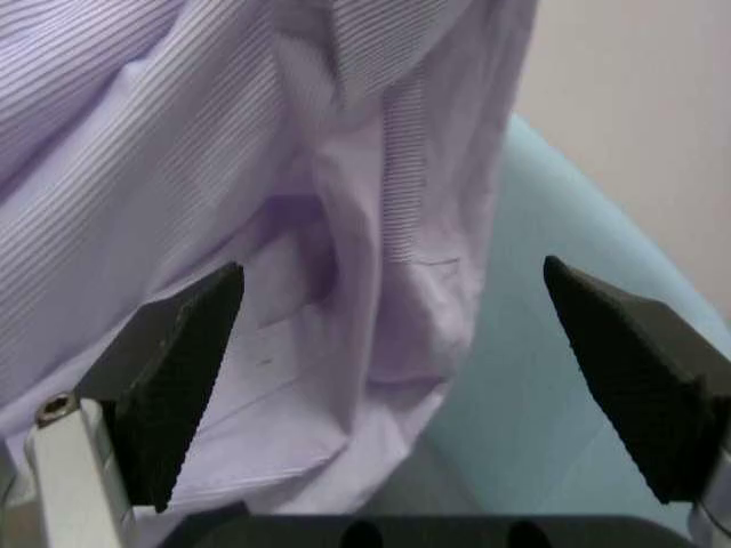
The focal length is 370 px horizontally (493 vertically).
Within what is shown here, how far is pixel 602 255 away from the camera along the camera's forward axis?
486mm

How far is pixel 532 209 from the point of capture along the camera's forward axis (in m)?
0.510

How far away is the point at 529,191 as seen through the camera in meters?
0.509

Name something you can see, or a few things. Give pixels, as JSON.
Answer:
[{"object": "shirt", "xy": [171, 150]}]

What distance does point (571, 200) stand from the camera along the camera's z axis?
1.626 feet

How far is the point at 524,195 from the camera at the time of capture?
511mm
